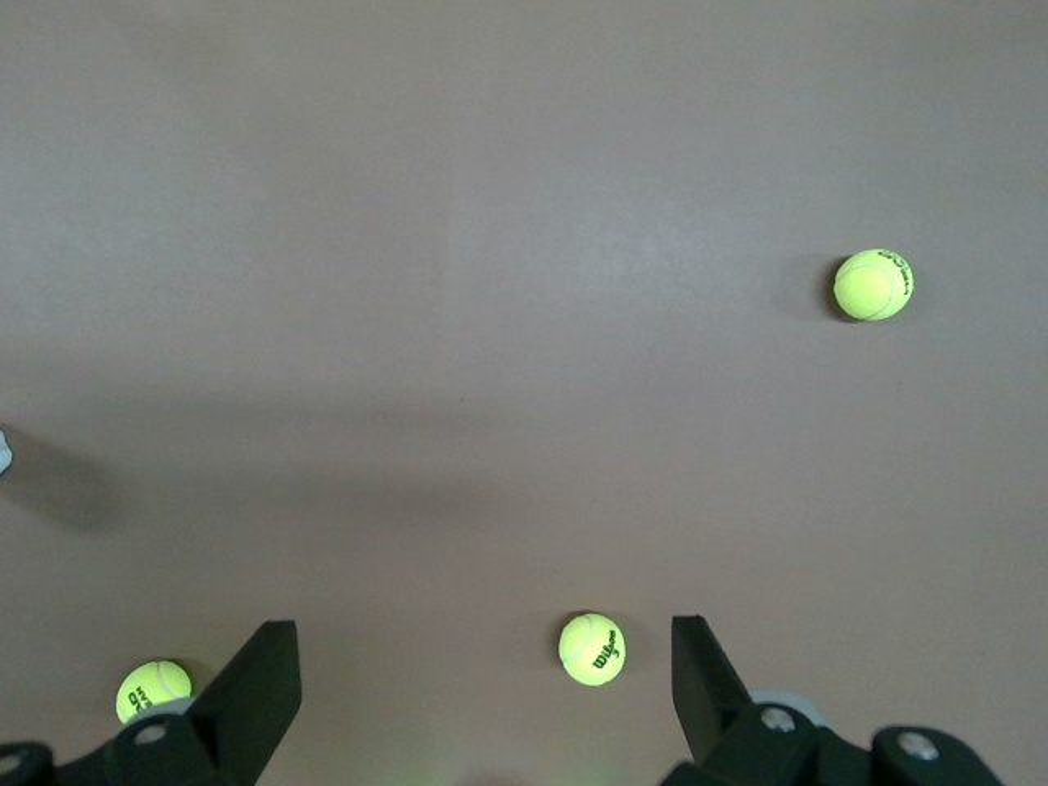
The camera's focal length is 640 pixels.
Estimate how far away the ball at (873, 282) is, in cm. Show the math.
Real span: about 6.5 cm
Opposite edges: (873, 249), (873, 320)
Span in pixels = 320 - 249 = 71 px
Depth = focal length * real span / span in pixels = 640 * 6.5 / 71 = 58.6 cm
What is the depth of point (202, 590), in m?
0.680
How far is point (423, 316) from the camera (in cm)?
63.5
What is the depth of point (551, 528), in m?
0.665
